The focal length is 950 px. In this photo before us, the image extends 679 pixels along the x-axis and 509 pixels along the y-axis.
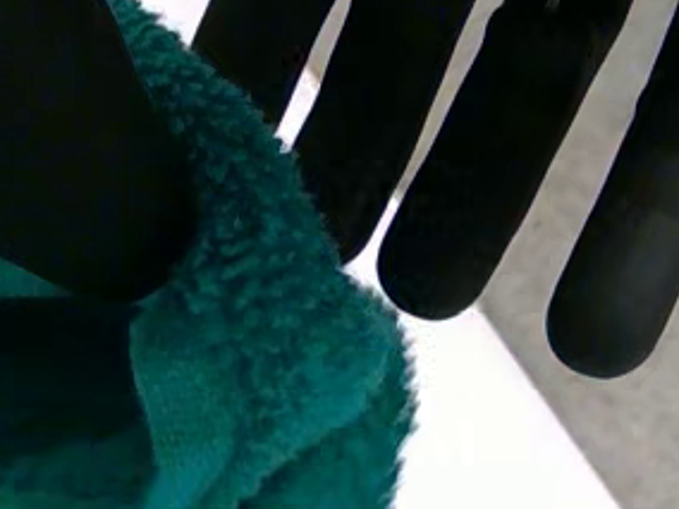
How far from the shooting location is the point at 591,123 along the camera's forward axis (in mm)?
597

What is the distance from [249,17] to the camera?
13.4 cm

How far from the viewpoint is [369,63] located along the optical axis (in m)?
0.14

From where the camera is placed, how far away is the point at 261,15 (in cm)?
13.4

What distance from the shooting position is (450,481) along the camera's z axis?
15.93 inches

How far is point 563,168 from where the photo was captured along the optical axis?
60.3 centimetres

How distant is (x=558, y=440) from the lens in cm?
57.3

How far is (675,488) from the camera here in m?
0.57
